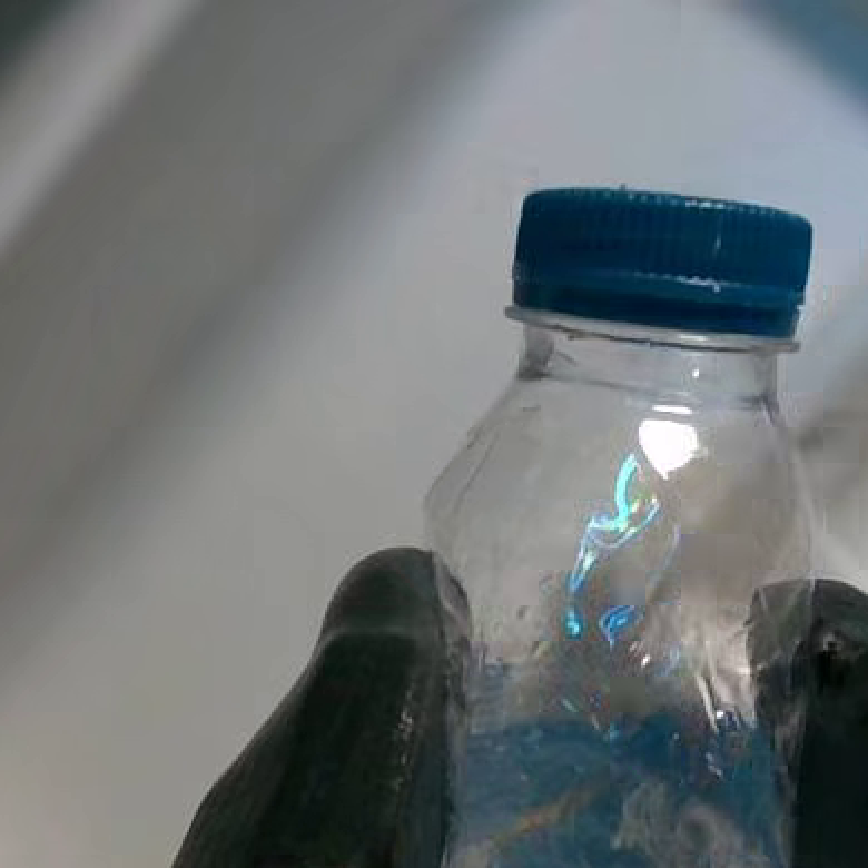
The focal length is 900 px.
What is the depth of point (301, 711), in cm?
6.7
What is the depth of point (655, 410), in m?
0.085
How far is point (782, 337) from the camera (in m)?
0.086
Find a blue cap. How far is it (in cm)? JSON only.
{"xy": [657, 259], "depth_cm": 7.6}
